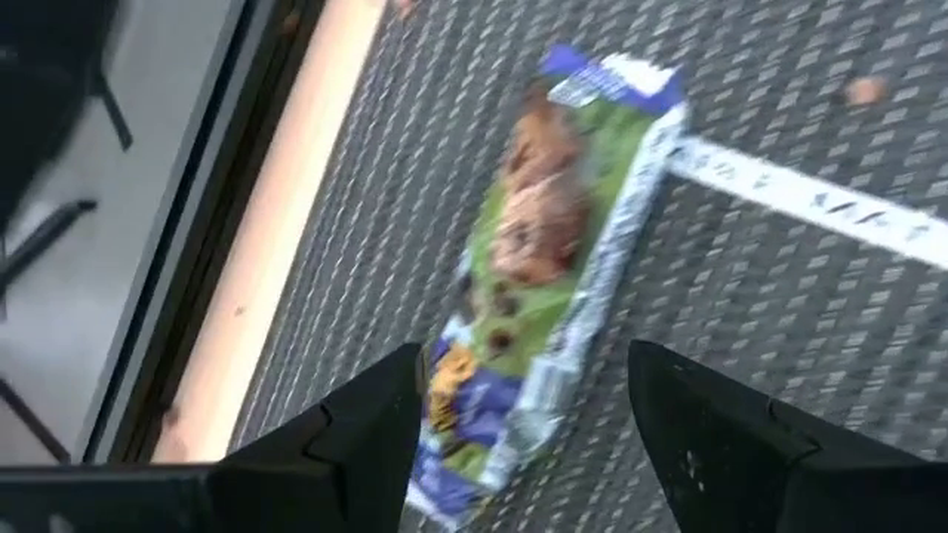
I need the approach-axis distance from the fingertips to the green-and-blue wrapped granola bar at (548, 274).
It's 16mm.

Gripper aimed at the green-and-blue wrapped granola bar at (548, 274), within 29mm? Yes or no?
Yes

